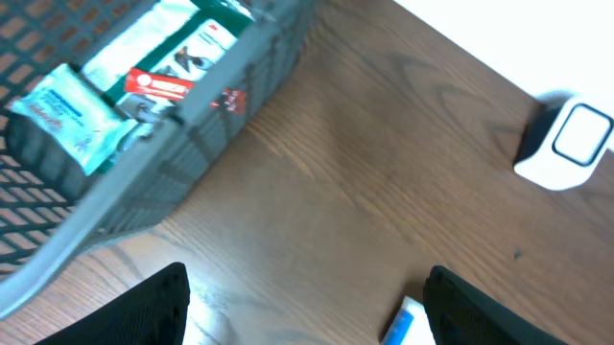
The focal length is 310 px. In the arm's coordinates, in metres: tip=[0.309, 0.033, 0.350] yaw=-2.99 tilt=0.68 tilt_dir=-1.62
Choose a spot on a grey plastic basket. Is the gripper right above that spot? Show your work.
Grey plastic basket: pixel (41, 182)
Where the gripper would land: (267, 247)
Gap right in the picture ≈ -0.279 m
Gap up in the picture ≈ 0.077 m
Picture right, in the arm's axes = (cos(yaw), sin(yaw)) = (cos(-2.99), sin(-2.99)) = (-0.989, -0.151)
Picture up, in the arm's axes = (-sin(yaw), cos(yaw)) = (0.151, -0.989)
Move = gap right * picture right + gap up * picture up = -0.279 * (-0.989, -0.151) + 0.077 * (0.151, -0.989) = (0.288, -0.034) m
New position = tip + move = (0.309, 0.033) + (0.288, -0.034) = (0.597, -0.001) m
Distance to move = sqrt(0.288^2 + (-0.034)^2) = 0.290 m
Lined up (within 0.02 m)? 0.290 >= 0.02, so no
